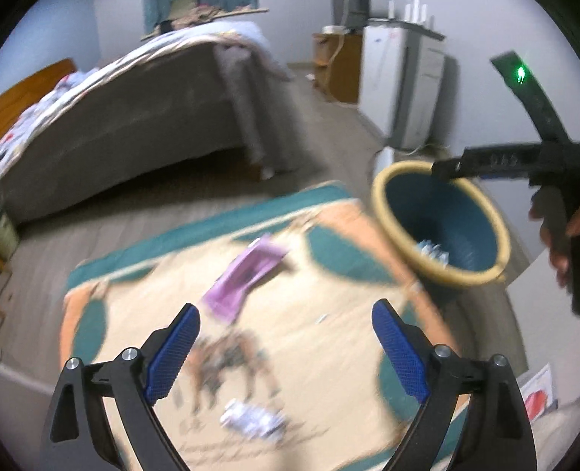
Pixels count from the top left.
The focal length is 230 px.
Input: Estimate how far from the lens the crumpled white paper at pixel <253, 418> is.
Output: 0.165 m
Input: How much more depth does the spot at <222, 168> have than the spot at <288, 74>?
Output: 0.248 m
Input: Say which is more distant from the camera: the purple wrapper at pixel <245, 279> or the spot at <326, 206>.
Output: The spot at <326, 206>
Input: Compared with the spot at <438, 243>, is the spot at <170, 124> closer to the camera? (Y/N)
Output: N
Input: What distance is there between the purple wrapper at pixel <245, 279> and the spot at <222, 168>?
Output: 0.692 m
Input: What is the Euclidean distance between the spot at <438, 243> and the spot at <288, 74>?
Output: 0.634 m
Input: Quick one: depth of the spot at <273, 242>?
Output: 0.303 m
